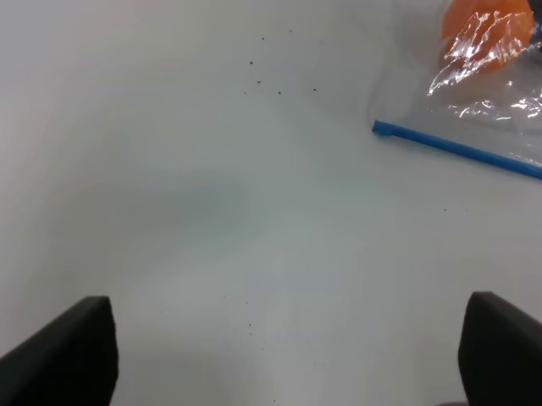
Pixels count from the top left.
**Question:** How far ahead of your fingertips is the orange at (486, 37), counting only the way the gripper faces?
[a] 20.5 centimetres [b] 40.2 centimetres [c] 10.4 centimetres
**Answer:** b

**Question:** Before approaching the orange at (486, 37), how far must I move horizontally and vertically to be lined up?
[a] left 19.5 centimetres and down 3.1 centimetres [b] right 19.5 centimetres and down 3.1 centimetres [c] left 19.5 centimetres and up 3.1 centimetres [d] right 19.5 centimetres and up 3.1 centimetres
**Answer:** d

